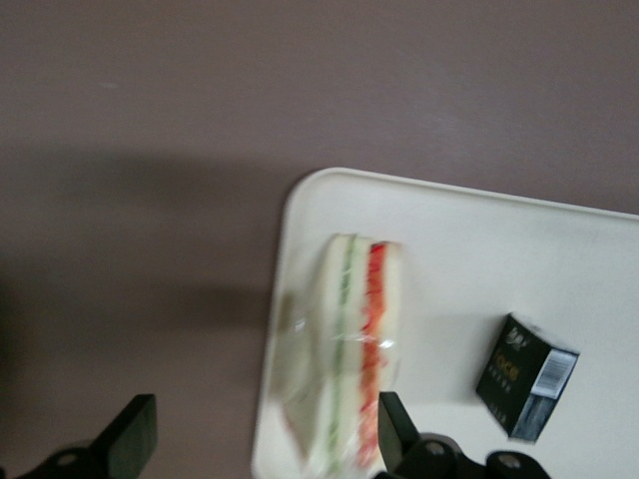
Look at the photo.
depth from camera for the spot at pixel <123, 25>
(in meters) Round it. 0.24 meters
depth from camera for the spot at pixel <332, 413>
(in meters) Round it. 0.22 meters
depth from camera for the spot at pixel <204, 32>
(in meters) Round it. 0.24 meters
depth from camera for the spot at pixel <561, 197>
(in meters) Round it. 0.29 meters
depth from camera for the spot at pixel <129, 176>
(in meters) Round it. 0.26 meters
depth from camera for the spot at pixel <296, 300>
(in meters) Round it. 0.29 meters
